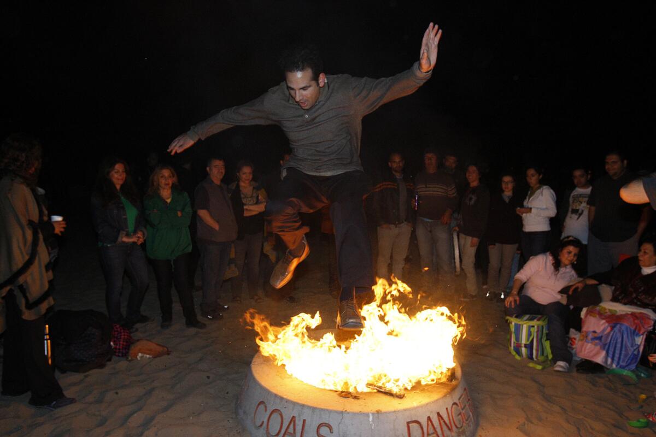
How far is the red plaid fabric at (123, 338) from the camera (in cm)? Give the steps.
Edge pixels: (121, 325), (121, 357)
True size: about 35.0 cm
Size in the image = 357 - 325 = 32 px
Focal length: about 460 px
Distance = focal length * true size / size in the image = 460 * 35.0 / 32 = 503.1 cm
